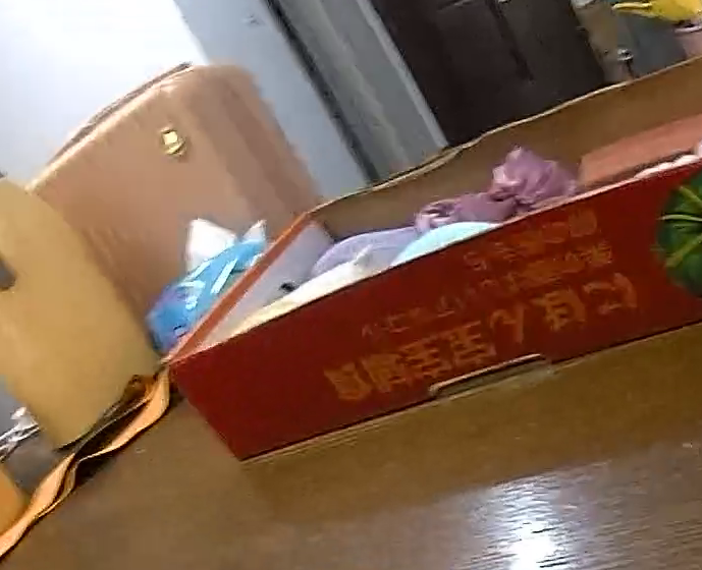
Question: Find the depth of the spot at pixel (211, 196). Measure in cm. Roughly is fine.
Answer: It's about 71 cm away.

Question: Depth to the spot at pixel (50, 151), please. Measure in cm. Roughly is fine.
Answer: It's roughly 324 cm from the lens.

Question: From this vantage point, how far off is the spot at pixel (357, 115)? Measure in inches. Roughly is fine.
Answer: Around 160 in.

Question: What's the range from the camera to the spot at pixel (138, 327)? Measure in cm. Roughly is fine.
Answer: The depth is 72 cm.

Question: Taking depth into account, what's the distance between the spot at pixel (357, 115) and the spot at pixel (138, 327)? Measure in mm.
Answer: Roughly 3485 mm.

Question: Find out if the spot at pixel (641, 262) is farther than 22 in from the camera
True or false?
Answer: False.

